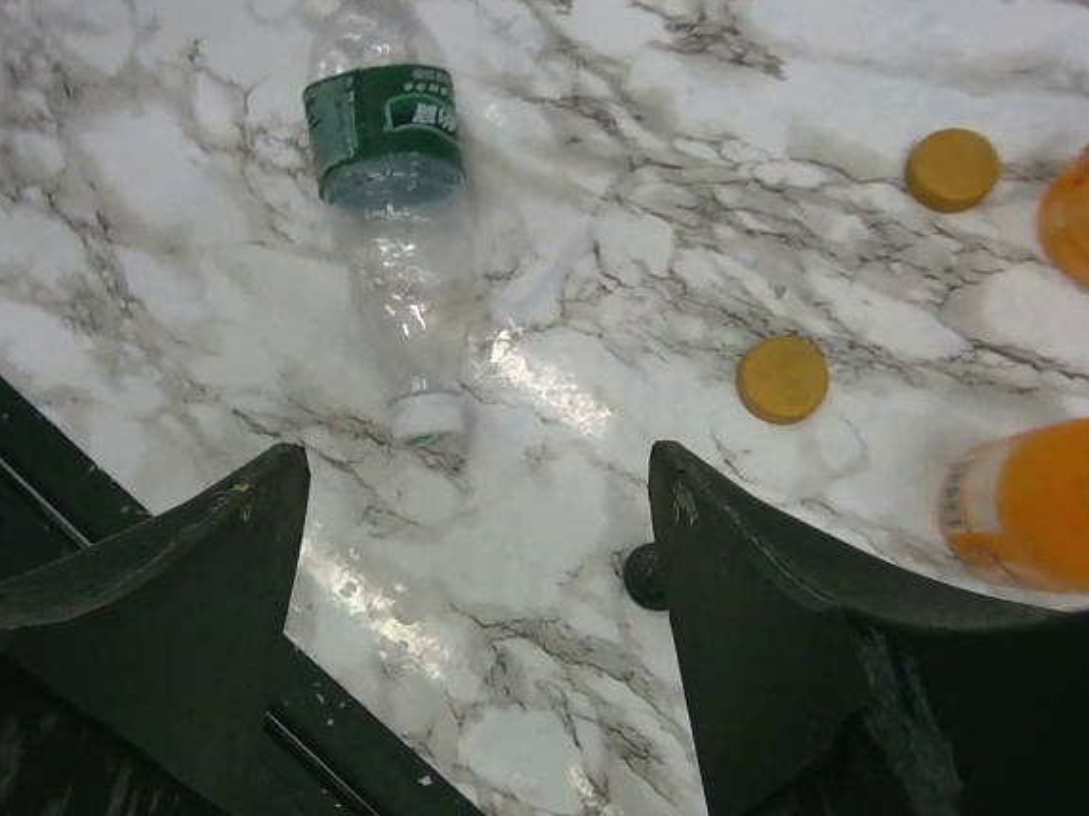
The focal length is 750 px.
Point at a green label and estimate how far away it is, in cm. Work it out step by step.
Pixel: (372, 111)
Opposite edges: (311, 137), (454, 112)
Span in pixels = sqrt((454 - 311)^2 + (137 - 112)^2) = 145 px
Actual span ≈ 7.1 cm
Depth = focal length * actual span / span in pixels = 750 * 7.1 / 145 = 36.7 cm
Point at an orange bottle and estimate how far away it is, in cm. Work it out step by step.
Pixel: (1025, 506)
Opposite edges: (1025, 433), (1025, 586)
Span in pixels = 586 - 433 = 153 px
Actual span ≈ 5.8 cm
Depth = focal length * actual span / span in pixels = 750 * 5.8 / 153 = 28.4 cm
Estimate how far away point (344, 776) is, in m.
0.336
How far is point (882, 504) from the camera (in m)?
0.332
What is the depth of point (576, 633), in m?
0.337
